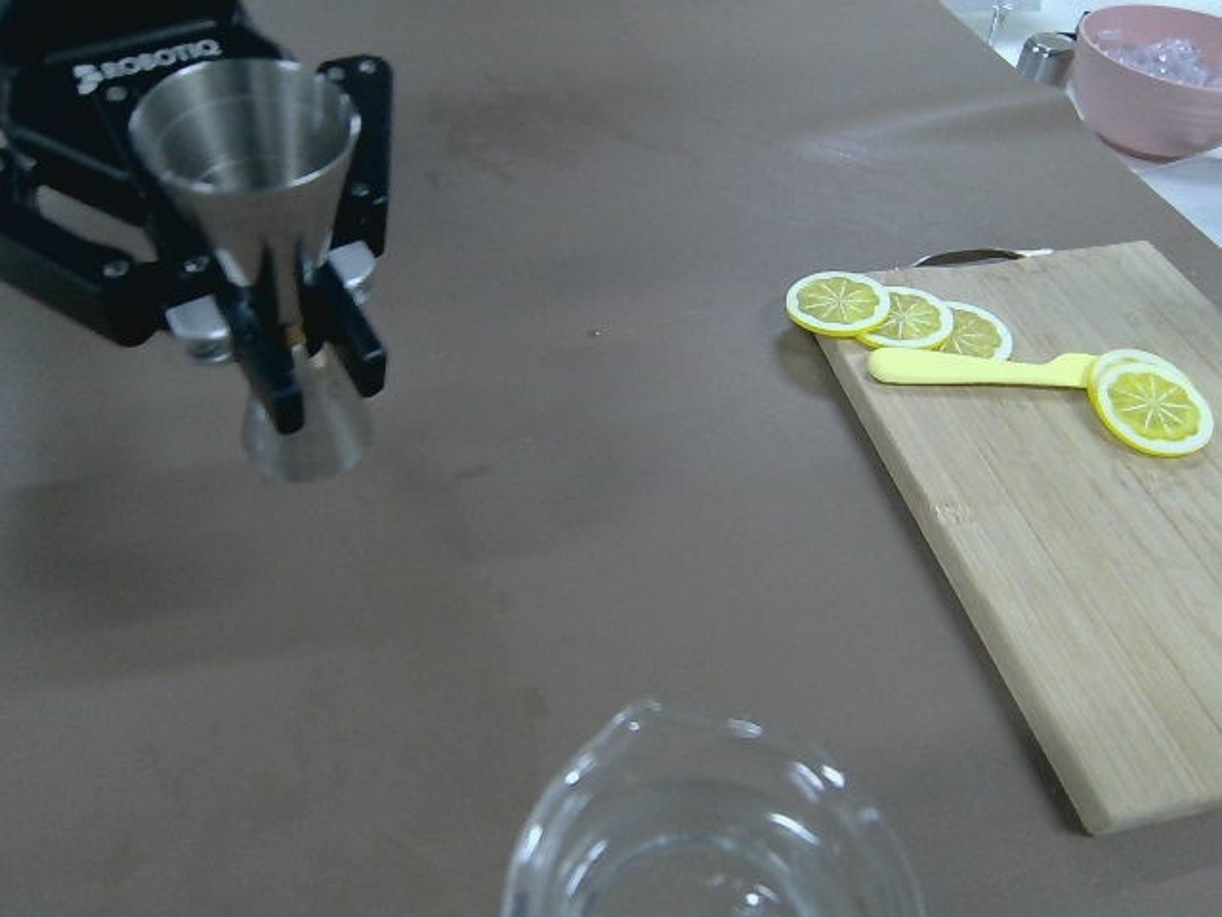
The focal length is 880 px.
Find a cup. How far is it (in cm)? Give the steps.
Position in the image: (684, 812)
Edges: (535, 808), (875, 808)
Size in pixels = 875 - 535 = 340 px
True size ≈ 12.9 cm
Distance = focal length * true size / size in pixels = 880 * 12.9 / 340 = 33.4 cm
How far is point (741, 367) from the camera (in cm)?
50.4
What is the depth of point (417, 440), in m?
0.458
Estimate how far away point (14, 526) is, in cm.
41.4
